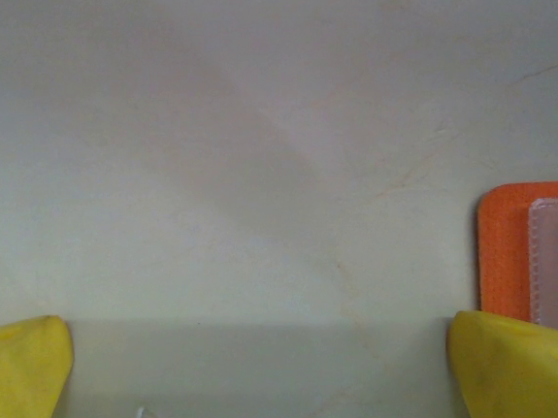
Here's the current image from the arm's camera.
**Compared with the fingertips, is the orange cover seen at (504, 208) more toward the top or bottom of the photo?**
top

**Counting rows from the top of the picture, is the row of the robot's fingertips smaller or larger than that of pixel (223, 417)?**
smaller

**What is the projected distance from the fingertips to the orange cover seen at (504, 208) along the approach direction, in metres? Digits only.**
0.014

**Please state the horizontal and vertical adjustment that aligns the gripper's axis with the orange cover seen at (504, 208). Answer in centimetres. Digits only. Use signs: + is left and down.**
-6.1, -2.7

